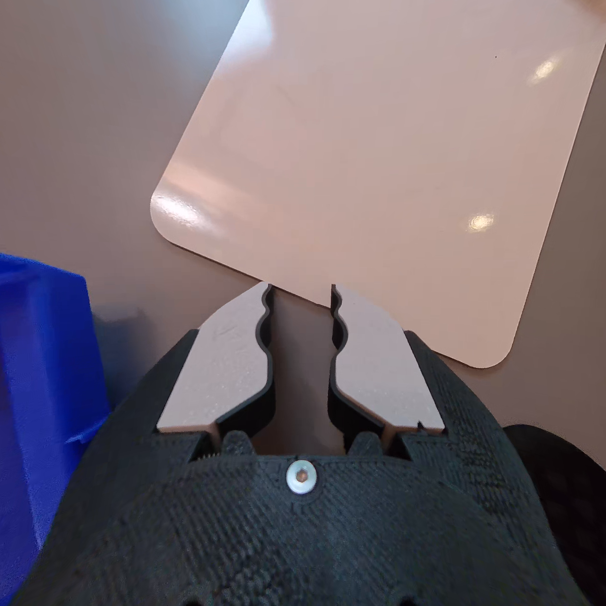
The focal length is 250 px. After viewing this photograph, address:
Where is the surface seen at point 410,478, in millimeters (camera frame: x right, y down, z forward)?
(21, 34, 50)

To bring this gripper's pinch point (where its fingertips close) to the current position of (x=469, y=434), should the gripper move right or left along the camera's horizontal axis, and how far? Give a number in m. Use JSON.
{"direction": "right", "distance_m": 0.041}

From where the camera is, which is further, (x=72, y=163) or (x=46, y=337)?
(x=72, y=163)

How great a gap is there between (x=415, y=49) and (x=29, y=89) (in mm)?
230

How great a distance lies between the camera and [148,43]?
14.8cm

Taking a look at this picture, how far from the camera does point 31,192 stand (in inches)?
5.33

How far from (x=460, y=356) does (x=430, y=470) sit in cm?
12.3

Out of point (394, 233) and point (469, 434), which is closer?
point (469, 434)

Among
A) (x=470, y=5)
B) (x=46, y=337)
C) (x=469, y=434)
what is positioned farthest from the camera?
(x=470, y=5)

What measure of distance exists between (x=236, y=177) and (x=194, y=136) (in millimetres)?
34

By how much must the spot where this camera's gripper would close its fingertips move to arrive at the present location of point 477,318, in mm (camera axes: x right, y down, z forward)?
(109, 18, 15)

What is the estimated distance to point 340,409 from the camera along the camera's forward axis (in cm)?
7.2

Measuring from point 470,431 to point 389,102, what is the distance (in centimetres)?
18.8

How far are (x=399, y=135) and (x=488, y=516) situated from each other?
0.613 feet

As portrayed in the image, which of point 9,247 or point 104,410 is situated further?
point 9,247

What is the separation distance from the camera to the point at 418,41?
167mm

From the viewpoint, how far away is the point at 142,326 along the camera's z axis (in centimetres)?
13.8

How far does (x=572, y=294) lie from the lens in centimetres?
16.8

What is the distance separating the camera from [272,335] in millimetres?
145

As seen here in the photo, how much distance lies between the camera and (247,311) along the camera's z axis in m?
0.10

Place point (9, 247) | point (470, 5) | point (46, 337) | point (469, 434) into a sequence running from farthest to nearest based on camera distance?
point (470, 5) > point (9, 247) > point (46, 337) > point (469, 434)

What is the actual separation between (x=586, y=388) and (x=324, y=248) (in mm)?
193

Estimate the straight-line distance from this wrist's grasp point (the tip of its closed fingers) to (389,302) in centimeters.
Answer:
5.4

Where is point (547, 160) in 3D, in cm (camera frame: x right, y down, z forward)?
(16.5, -9.6, 17.2)

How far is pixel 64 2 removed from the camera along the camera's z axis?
0.471ft

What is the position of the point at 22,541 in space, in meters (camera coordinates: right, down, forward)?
(-0.135, 0.114, 0.122)

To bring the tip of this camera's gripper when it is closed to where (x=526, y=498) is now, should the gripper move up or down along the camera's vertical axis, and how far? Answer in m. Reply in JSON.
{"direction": "down", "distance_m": 0.048}
